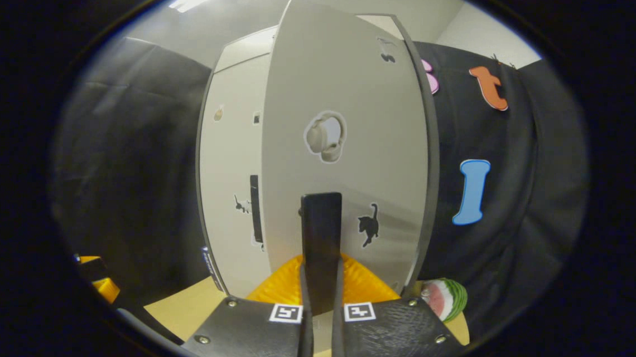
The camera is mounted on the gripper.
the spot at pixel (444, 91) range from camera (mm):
486
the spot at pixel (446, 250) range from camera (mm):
582
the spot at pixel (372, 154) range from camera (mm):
164
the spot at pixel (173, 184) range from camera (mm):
387
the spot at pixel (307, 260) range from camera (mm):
122
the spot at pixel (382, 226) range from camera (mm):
165
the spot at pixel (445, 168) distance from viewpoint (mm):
543
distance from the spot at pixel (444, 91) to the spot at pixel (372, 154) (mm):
653
